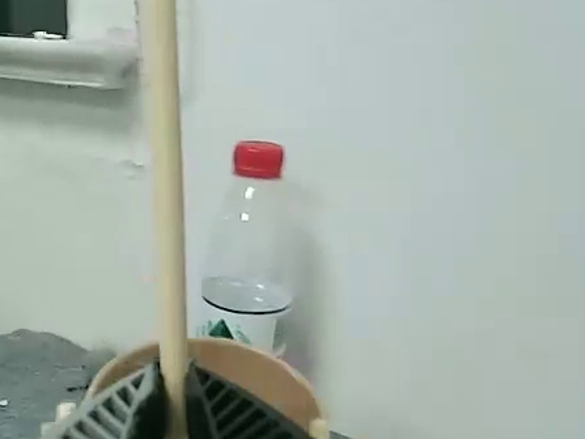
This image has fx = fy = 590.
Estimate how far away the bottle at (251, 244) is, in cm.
37.5
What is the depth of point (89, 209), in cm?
47.4
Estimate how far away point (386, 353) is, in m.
0.418
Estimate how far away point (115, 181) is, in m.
0.458
